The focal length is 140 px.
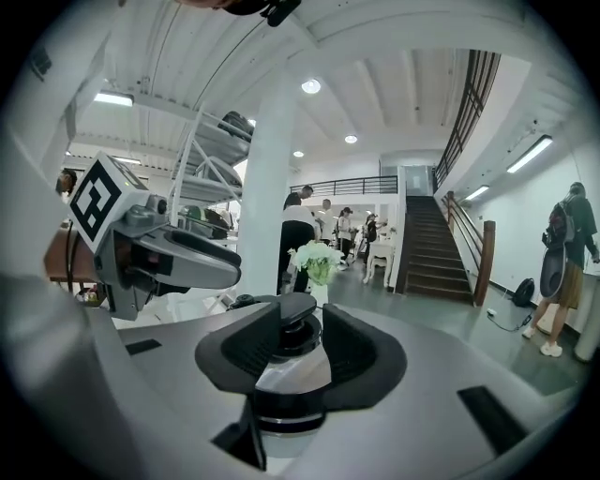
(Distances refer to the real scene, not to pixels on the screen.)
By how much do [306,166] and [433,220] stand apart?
278.42 inches

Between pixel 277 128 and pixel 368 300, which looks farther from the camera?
pixel 368 300

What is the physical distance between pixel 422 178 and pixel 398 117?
2929 mm

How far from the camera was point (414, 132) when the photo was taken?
4.49 metres

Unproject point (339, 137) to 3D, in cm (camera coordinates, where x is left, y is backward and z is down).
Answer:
(-197.6, -639.7, -507.3)

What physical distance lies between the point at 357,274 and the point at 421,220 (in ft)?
8.32

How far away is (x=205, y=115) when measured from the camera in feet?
2.35

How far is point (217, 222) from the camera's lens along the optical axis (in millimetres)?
1009

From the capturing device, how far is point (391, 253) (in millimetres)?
2191

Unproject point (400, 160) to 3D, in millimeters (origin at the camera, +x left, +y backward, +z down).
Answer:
(-4732, -5530, -3555)

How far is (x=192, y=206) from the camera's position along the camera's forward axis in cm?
86.4

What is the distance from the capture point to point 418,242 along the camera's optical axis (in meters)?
2.71

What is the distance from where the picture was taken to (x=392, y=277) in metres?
2.03

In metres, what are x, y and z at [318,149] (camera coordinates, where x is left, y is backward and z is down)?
(-0.941, -7.338, -4.863)

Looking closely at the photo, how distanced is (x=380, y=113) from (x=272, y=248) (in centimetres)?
712.6

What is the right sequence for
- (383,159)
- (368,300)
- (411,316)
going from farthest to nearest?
1. (383,159)
2. (368,300)
3. (411,316)

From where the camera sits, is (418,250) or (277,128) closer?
(277,128)

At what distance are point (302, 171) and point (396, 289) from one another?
7986 mm

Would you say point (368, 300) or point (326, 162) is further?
point (326, 162)

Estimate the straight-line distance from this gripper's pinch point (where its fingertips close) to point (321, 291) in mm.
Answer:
390

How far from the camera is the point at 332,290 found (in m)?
2.21

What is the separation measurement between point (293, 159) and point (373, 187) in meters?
4.90

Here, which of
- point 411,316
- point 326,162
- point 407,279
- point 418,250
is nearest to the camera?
point 411,316

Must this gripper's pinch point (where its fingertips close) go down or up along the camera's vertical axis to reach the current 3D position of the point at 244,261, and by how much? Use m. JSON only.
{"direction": "down", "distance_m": 0.130}

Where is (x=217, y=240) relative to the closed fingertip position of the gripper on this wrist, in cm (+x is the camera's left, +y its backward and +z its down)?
(62.4, -86.2, -1.3)

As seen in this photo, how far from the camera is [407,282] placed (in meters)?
2.01

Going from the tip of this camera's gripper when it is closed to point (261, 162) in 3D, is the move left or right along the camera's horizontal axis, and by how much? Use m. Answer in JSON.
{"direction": "left", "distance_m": 0.282}
